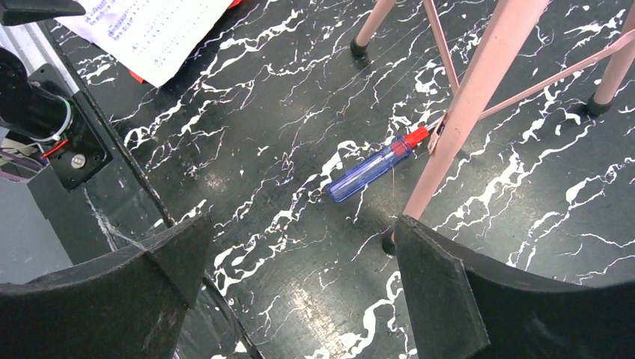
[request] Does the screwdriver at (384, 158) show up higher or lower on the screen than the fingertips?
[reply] higher
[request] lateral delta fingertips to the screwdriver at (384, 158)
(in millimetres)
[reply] right 77
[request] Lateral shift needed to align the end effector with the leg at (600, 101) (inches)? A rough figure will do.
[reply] right 11
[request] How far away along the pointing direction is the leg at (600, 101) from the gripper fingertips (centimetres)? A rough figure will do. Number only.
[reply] 16
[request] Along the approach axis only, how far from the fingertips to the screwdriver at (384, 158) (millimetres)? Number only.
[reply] 148
